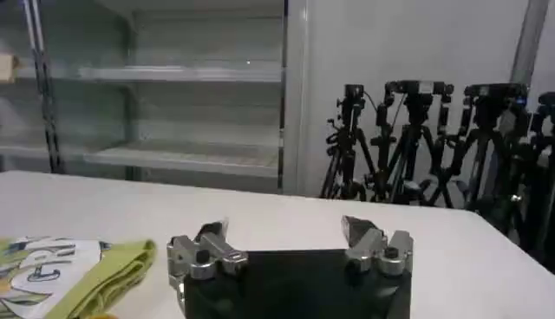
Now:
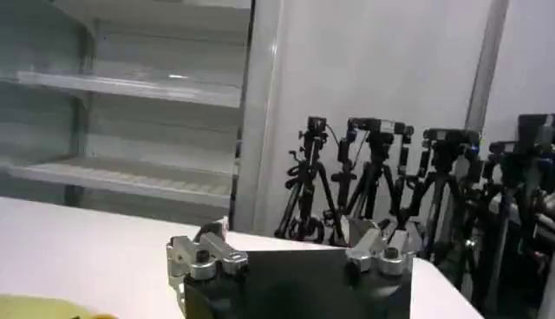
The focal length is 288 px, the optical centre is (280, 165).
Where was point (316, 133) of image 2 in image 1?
[355, 100]
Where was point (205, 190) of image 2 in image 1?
[255, 163]
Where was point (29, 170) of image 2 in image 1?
[99, 156]
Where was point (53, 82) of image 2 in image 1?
[110, 75]
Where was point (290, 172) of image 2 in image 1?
[328, 140]
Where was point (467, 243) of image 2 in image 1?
[513, 198]
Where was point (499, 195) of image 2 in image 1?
[548, 148]
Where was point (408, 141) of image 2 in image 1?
[448, 100]
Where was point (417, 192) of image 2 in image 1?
[458, 151]
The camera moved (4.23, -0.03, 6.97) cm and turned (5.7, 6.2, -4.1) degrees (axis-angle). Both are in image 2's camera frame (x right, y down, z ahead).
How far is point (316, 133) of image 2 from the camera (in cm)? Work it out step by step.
In image 1: (355, 100)
Lens distortion: small
Without the rotation = (355, 100) rotated by (-5.7, -6.2, 4.1) degrees = (325, 135)
Disparity in x = 325 - 316 = 9 px, too small to triangulate
Depth by eye ~ 100.7 cm
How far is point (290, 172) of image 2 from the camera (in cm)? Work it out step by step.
In image 1: (328, 140)
Lens distortion: small
Without the rotation = (328, 140) rotated by (-5.7, -6.2, 4.1) degrees = (297, 171)
Disparity in x = 297 - 290 = 7 px, too small to triangulate
Depth by eye ~ 130.9 cm
